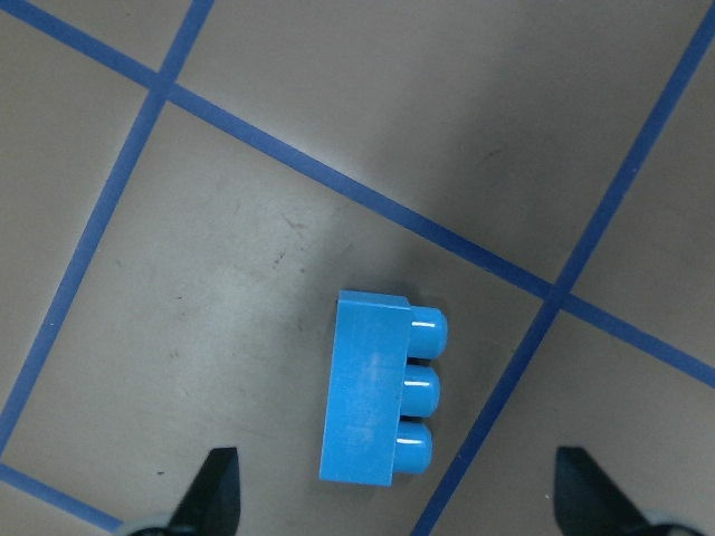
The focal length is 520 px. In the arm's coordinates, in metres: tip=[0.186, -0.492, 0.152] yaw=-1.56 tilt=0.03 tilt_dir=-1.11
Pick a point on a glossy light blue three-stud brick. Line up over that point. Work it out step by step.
Glossy light blue three-stud brick: at (375, 391)
Spot straight below the gripper: (381, 364)
Offset right in the image: about -0.002 m
Offset up in the image: about -0.014 m
Image right, in the arm's axes = (cos(yaw), sin(yaw)) = (cos(-1.56), sin(-1.56)) = (0.011, -1.000)
Image up, in the arm's axes = (-sin(yaw), cos(yaw)) = (1.000, 0.011)
Move = offset right * image right + offset up * image up = -0.002 * (0.011, -1.000) + (-0.014) * (1.000, 0.011) = (-0.014, 0.002) m
Goal = tip + move = (0.186, -0.492) + (-0.014, 0.002) = (0.172, -0.490) m
Length of the move = sqrt((-0.014)^2 + 0.002^2) = 0.014 m
Lined up to begin with (within 0.02 m)? 0.014 < 0.02, so yes
